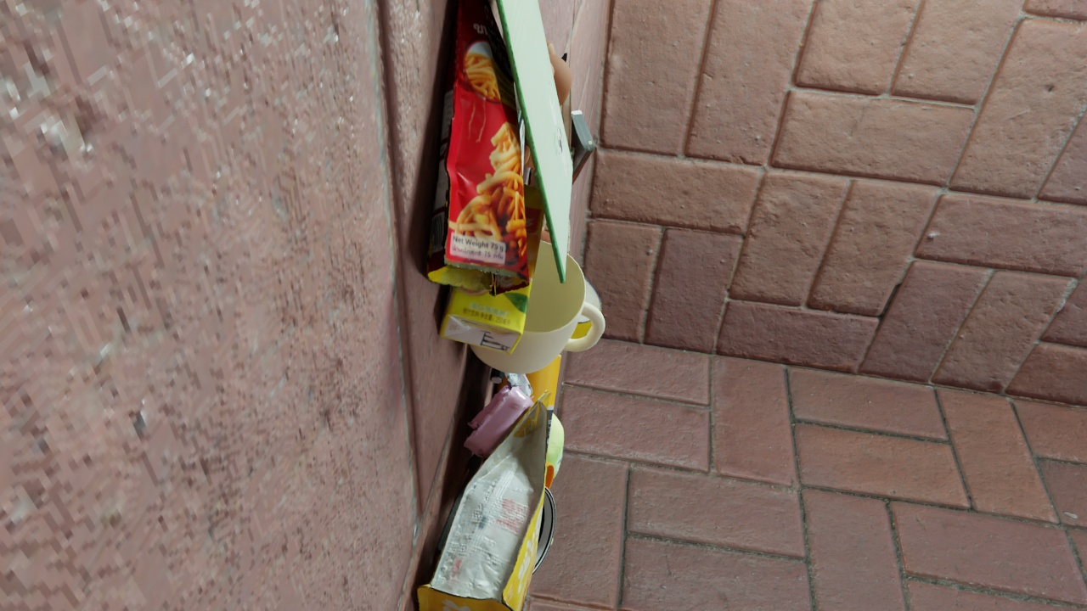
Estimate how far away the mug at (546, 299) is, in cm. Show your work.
Edges: (573, 258), (500, 371)
Actual span parallel to the image plane ≈ 11.6 cm
Apparent span = √((573 − 500)² + (371 − 258)²) = 135 px
Focal length ≈ 780 px
Distance from the camera = focal length × actual span / apparent span = 780 × 11.6 / 135 = 67.0 cm
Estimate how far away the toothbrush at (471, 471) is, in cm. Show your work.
Edges: (480, 456), (435, 552)
Actual span parallel to the image plane ≈ 10.5 cm
Apparent span = √((480 − 435)² + (552 − 456)²) = 106 px
Distance from the camera = focal length × actual span / apparent span = 780 × 10.5 / 106 = 77.3 cm
